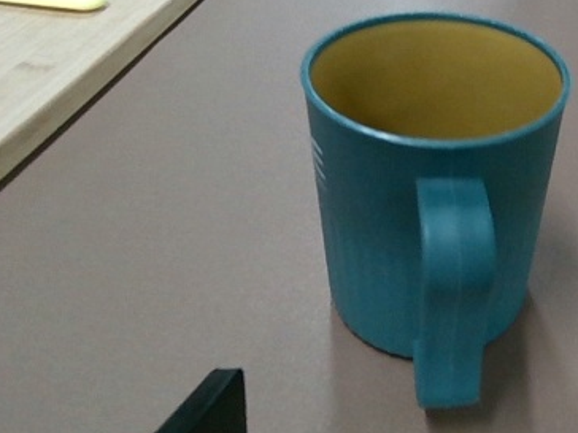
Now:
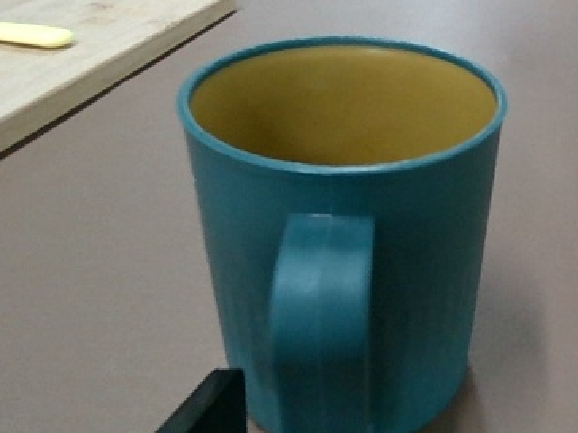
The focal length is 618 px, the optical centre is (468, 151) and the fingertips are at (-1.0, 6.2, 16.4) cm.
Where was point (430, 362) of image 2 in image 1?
[510, 285]
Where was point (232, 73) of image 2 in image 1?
[334, 51]
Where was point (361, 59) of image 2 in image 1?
[436, 33]
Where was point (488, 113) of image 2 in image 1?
[556, 84]
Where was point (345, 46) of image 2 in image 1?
[420, 22]
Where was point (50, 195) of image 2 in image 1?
[128, 156]
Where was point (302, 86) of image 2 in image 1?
[386, 59]
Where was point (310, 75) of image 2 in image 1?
[389, 48]
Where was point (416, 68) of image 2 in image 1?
[481, 40]
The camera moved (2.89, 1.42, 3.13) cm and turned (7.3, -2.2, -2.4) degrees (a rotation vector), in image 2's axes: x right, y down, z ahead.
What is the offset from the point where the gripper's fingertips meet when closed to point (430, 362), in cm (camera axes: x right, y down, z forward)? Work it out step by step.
Match in image 1: (510, 285)
Lens distortion: small
Without the rotation = (510, 285) rotated by (-7.3, 2.2, 2.4) degrees = (528, 373)
Parallax in x = 528 - 430 = 98 px
Pixels from centre = 528 - 468 = 60 px
Depth = (focal length * move right - pixels from centre * move ahead) / parallax = (618 * 2.89 - 60 * 3.13) / 98 = (1786.02 - 187.8) / 98 = 1598.22 / 98 = 16.3 cm
Right of the camera = (x - centre x) * depth / focal length = (430 - 468) * 16.3 / 618 = -1.0 cm
Down from the camera = (y - centre y) * depth / focal length = (362 - 151) * 16.3 / 618 = 5.6 cm
From the fingertips = (right, down, depth) - fingertips = (-1.0, 5.6, 16.3) - (-1.0, 6.2, 16.4) = (0.0, -0.6, -0.1) cm
Between the fingers? yes
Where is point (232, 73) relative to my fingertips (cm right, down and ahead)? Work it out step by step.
Match in image 1: (334, 51)
Lens distortion: small
Without the rotation = (334, 51) rotated by (-7.3, 2.2, 2.4) degrees = (363, 126)
Parallax in x = 363 - 232 = 131 px
Pixels from centre = 363 - 468 = -105 px
Depth = (focal length * move right - pixels from centre * move ahead) / parallax = (618 * 2.89 - (-105) * 3.13) / 131 = (1786.02 - (-328.65)) / 131 = 2114.67 / 131 = 16.1 cm
Right of the camera = (x - centre x) * depth / focal length = (232 - 468) * 16.1 / 618 = -6.1 cm
Down from the camera = (y - centre y) * depth / focal length = (73 - 151) * 16.1 / 618 = -2.0 cm
From the fingertips = (right, down, depth) - fingertips = (-6.1, -2.0, 16.1) - (-1.0, 6.2, 16.4) = (-5.1, -8.2, -0.3) cm
Between the fingers? no
